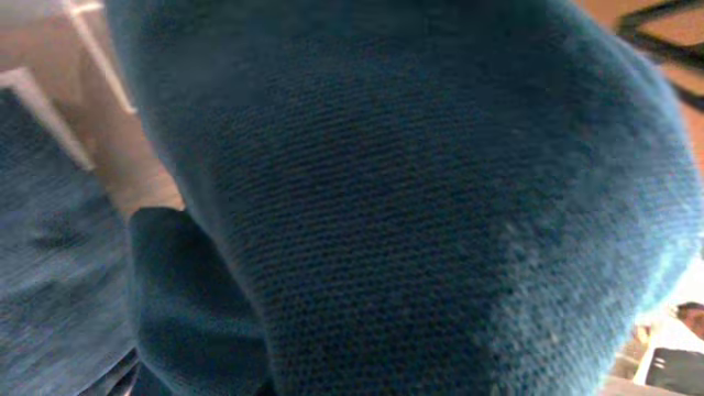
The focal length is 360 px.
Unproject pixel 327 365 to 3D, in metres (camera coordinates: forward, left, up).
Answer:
(0.057, 0.004, -0.027)

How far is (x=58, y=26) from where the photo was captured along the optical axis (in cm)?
23.3

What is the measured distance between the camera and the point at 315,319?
59 millimetres

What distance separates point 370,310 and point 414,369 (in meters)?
0.011

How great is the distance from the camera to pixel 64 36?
0.235 m

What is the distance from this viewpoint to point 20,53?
0.223 meters

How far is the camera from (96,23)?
0.801 ft

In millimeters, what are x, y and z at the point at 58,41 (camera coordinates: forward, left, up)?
(234, 195, 104)

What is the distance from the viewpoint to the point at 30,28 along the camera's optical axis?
224mm

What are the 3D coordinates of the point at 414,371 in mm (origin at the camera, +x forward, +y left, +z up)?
(55, -9, -27)

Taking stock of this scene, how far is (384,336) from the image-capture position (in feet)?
0.186

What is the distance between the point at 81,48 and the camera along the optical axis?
0.242m

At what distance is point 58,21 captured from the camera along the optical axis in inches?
9.14
